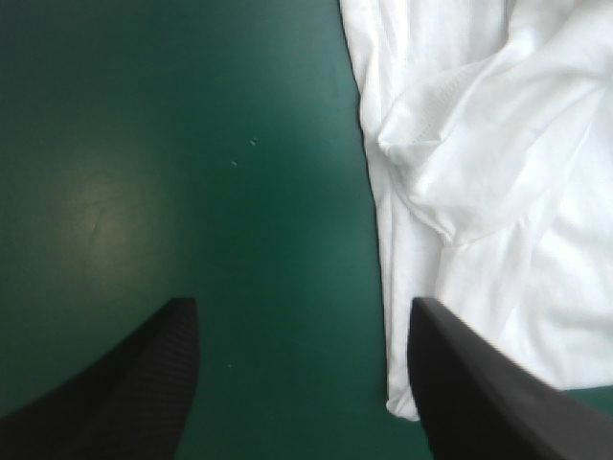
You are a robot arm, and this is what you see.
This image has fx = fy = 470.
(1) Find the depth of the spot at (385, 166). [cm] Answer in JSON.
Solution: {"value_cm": 23.3}
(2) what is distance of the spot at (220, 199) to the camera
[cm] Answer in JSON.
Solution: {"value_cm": 23.7}
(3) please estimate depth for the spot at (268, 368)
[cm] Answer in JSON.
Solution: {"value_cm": 25.5}
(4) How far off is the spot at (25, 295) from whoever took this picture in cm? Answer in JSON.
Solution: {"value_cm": 24.8}
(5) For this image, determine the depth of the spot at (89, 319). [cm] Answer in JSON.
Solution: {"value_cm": 25.0}
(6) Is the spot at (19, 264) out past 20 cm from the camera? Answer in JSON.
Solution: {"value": true}
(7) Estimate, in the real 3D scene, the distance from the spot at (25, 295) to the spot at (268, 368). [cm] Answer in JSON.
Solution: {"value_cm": 13.2}
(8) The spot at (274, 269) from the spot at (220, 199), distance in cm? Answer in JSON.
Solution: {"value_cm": 4.5}
